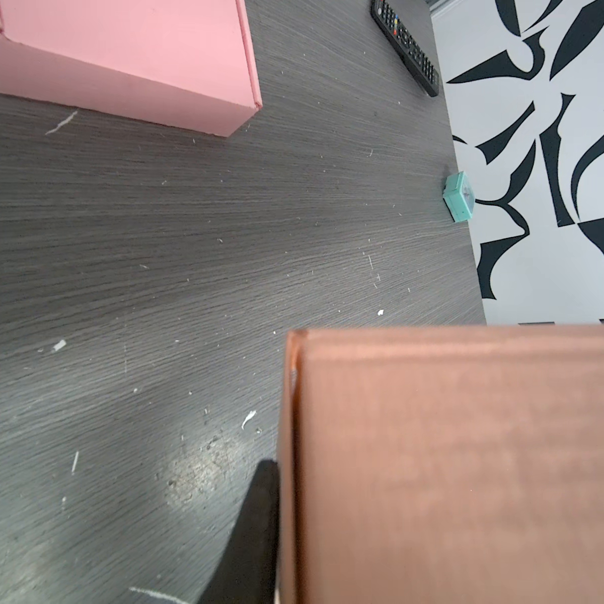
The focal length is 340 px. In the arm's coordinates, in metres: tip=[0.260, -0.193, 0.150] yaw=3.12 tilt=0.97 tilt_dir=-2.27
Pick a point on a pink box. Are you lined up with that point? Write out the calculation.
Pink box: pixel (152, 61)
Going straight down, the gripper lands at: (117, 428)
Gap right in the image ~ -0.017 m (as if seen from straight overhead; perspective puts the point's pixel right of the landing spot)
Gap up in the image ~ 0.188 m
Image right, in the arm's axes = (cos(yaw), sin(yaw)) = (cos(3.12), sin(3.12)) = (-1.000, 0.022)
Image up, in the arm's axes = (-sin(yaw), cos(yaw)) = (-0.022, -1.000)
Move = gap right * image right + gap up * image up = -0.017 * (-1.000, 0.022) + 0.188 * (-0.022, -1.000) = (0.013, -0.188) m
Target = tip + move = (0.260, -0.193) + (0.013, -0.188) = (0.273, -0.381) m
Distance to move = sqrt(0.013**2 + (-0.188)**2) = 0.188 m
Lined up (within 0.02 m)? 0.188 >= 0.02, so no
